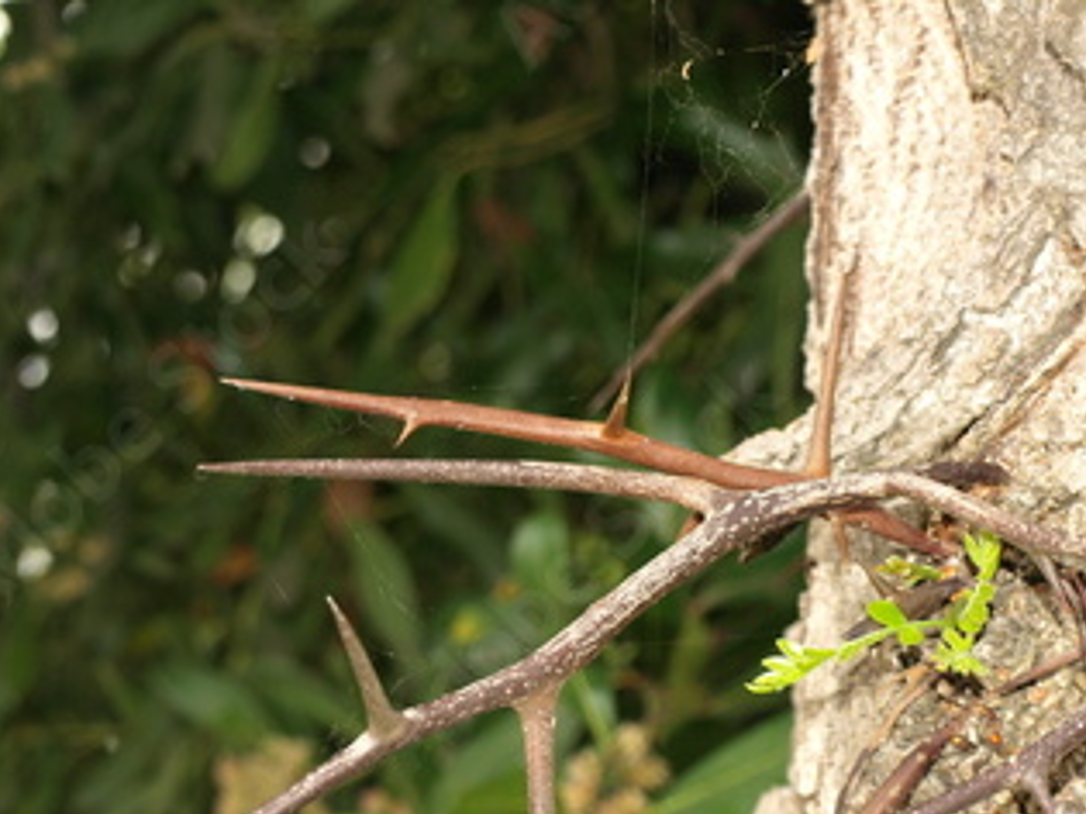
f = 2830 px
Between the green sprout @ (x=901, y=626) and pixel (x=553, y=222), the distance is 44 cm.
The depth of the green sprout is 36 cm.
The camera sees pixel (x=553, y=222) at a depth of 78 cm.
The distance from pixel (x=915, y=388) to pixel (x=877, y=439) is 1 cm.
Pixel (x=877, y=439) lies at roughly 37 cm from the camera.
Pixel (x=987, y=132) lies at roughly 39 cm from the camera.
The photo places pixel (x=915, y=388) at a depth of 37 cm.
